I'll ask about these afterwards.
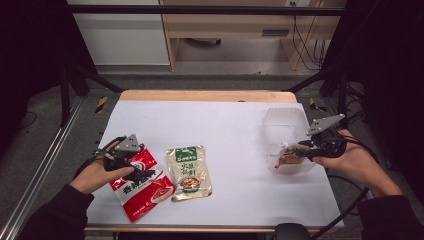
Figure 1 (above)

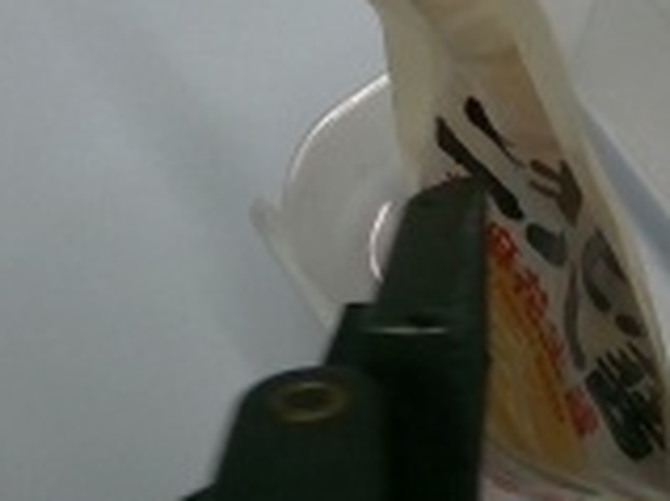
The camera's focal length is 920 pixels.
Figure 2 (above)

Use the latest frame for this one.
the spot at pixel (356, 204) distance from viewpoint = 0.238 meters
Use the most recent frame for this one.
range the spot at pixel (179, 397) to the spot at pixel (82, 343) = 0.027 meters
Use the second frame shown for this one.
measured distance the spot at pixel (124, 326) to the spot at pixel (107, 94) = 0.061 meters
